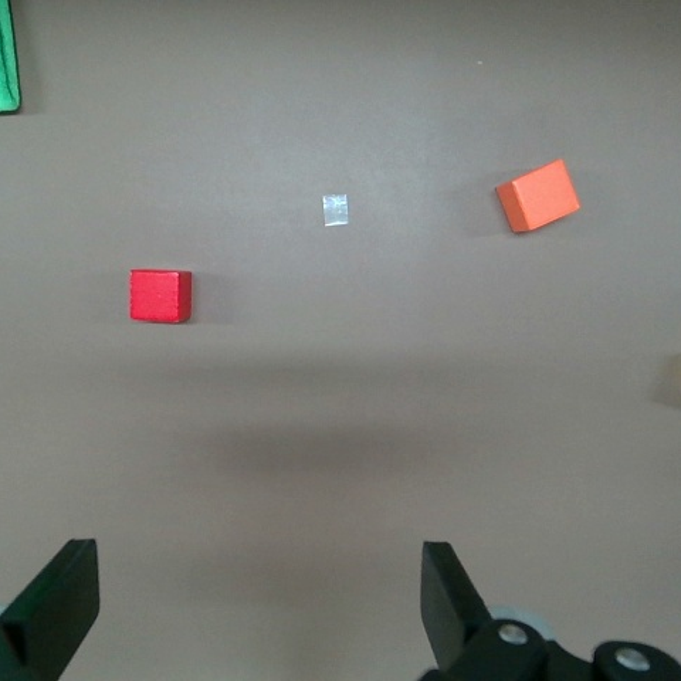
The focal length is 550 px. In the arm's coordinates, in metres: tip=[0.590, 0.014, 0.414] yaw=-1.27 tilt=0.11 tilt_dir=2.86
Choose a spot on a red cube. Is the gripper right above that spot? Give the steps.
Red cube: pixel (158, 291)
Spot straight below the gripper: (311, 333)
Error right in the image ≈ -0.146 m
Error up in the image ≈ 0.050 m
Image right, in the arm's axes = (cos(yaw), sin(yaw)) = (cos(-1.27), sin(-1.27)) = (0.296, -0.955)
Image up, in the arm's axes = (-sin(yaw), cos(yaw)) = (0.955, 0.296)
Move = error right × image right + error up × image up = -0.146 × (0.296, -0.955) + 0.050 × (0.955, 0.296) = (0.005, 0.154) m
Target = tip + move = (0.590, 0.014) + (0.005, 0.154) = (0.595, 0.168) m
Length of the move = √(0.005² + 0.154²) = 0.154 m
Lined up (within 0.02 m)? 0.154 ≥ 0.02, so no
